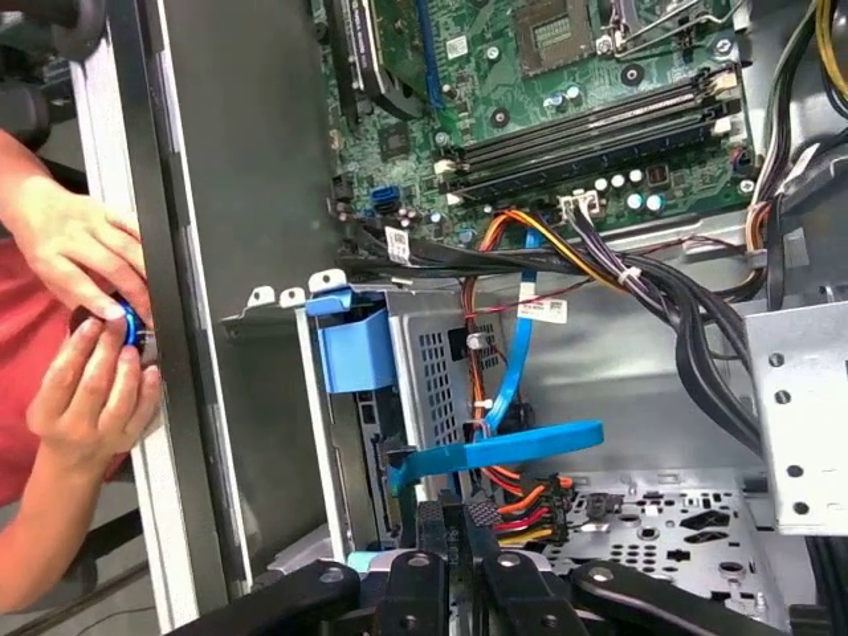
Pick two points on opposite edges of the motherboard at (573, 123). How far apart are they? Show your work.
Physical span ~ 25.2 cm
Edge pixels: (331, 123), (746, 123)
Span in the image = 746 - 331 = 415 px
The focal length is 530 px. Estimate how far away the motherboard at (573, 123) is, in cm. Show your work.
Distance = focal length * physical span / span in the image = 530 * 25.2 / 415 = 32.2 cm
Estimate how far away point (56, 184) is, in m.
0.511
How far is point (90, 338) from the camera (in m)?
0.427
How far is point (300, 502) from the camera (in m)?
0.279
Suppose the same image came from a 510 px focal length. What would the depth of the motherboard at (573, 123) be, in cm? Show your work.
Distance = focal length * physical span / span in the image = 510 * 25.2 / 415 = 31.0 cm
